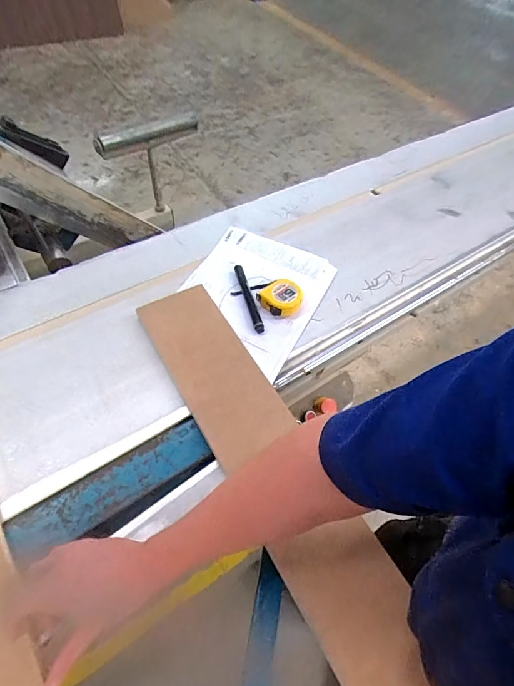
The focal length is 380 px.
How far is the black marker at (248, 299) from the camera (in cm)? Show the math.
Edge pixels: (236, 265), (261, 333)
True size across the line of sight: about 12.8 cm
Size in the image = sqrt((261 - 236)^2 + (333 - 265)^2) = 72 px
Depth = focal length * true size / size in the image = 380 * 12.8 / 72 = 67.6 cm
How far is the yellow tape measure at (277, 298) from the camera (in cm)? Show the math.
Edge pixels: (256, 298), (303, 298)
True size across the line of sight: about 8.2 cm
Size in the image = 303 - 256 = 47 px
Depth = focal length * true size / size in the image = 380 * 8.2 / 47 = 66.3 cm
